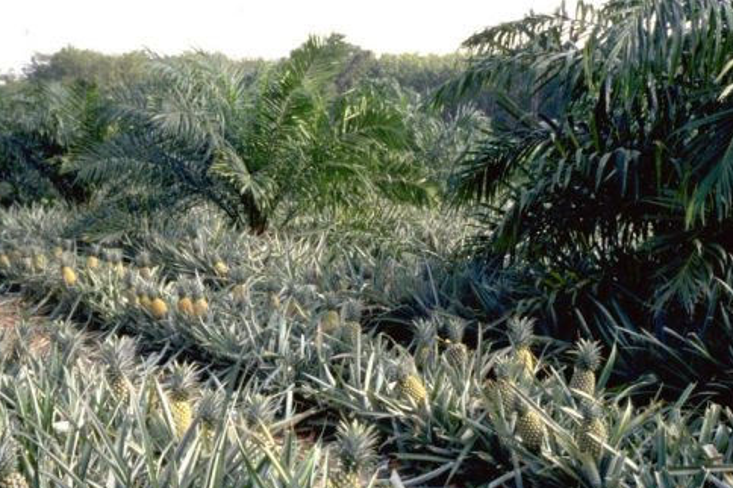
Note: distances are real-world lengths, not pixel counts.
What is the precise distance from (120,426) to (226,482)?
1.95 ft

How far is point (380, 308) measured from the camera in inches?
196

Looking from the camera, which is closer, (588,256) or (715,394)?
(715,394)

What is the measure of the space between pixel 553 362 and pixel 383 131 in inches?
194

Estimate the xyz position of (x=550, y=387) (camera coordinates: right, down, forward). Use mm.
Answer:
(824, 641, 3189)

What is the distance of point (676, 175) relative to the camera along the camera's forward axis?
13.7ft

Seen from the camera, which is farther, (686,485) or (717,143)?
(717,143)

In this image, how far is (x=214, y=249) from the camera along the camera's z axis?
685 cm

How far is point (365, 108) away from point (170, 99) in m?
2.18

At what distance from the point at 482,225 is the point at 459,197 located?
63 centimetres

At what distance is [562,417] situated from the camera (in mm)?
2842

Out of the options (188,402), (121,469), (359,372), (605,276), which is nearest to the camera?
(121,469)

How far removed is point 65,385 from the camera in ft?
10.3

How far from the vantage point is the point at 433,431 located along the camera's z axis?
10.0 ft

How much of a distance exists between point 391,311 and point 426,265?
0.56m

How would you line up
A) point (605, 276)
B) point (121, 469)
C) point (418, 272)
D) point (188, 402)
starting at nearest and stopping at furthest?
point (121, 469) → point (188, 402) → point (605, 276) → point (418, 272)

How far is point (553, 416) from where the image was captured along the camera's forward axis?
2896mm

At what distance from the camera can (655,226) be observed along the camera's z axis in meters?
4.38

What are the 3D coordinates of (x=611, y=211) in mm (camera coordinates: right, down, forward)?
(1493, -194, 4433)

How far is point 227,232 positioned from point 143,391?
16.4 feet

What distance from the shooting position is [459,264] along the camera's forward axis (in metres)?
5.34

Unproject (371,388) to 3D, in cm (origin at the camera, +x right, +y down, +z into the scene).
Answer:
(3, 71, 349)

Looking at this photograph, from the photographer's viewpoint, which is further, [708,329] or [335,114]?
[335,114]
